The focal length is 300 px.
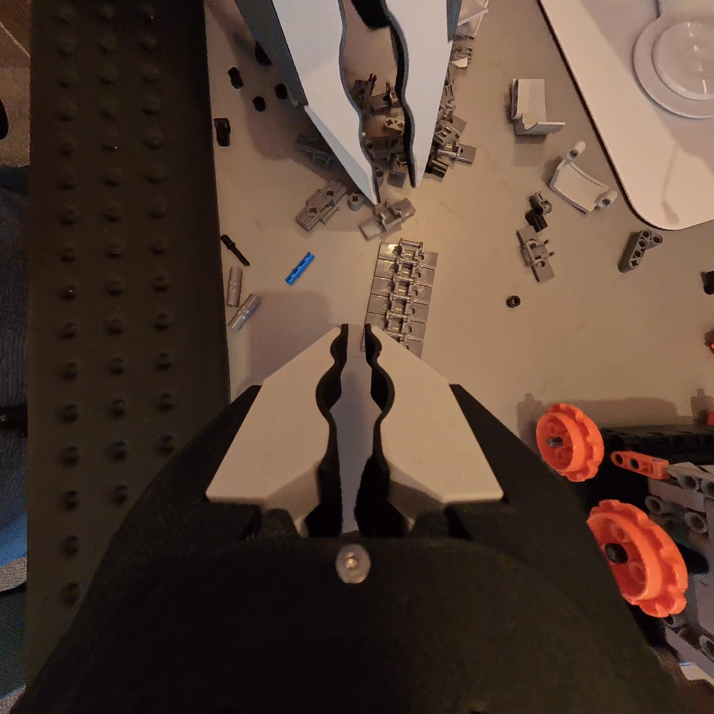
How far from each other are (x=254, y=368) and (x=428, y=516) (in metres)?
0.146

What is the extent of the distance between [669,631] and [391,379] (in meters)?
0.174

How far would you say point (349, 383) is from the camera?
0.184m

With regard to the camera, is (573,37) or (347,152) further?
(573,37)

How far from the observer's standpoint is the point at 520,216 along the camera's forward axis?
0.205m

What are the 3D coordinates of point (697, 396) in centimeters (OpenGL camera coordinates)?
(22.2, -2.6, -19.5)

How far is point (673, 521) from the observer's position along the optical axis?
13.3cm

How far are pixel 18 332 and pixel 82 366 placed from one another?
67 mm

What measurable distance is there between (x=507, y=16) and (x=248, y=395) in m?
0.331

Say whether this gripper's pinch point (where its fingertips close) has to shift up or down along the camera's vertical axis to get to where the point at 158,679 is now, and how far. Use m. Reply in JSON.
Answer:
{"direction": "down", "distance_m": 0.056}

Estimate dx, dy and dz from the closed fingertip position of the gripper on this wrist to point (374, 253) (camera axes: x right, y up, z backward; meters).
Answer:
(0.011, 0.053, -0.043)

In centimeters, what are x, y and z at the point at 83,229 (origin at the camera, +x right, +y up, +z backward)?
(-15.1, 7.0, -16.5)

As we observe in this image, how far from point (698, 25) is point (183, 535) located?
42.6cm

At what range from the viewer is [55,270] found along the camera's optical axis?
6.35 inches

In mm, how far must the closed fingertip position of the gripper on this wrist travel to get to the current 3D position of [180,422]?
105

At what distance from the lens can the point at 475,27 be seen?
21.7 centimetres

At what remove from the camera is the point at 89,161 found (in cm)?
17.0

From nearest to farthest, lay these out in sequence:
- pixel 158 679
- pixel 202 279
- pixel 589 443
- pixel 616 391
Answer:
pixel 158 679 → pixel 589 443 → pixel 202 279 → pixel 616 391

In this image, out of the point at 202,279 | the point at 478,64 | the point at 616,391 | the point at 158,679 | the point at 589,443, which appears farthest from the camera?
the point at 478,64

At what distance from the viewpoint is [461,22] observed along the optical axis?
201 mm

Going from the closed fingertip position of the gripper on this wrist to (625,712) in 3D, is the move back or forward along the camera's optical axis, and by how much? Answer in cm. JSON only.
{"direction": "back", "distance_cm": 11.6}

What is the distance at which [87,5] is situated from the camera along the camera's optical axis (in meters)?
0.181

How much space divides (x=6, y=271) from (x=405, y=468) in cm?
26.2

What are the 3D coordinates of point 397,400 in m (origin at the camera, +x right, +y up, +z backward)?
(0.012, -0.013, -0.089)

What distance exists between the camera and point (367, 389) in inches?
7.26

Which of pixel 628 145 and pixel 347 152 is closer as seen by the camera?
pixel 347 152
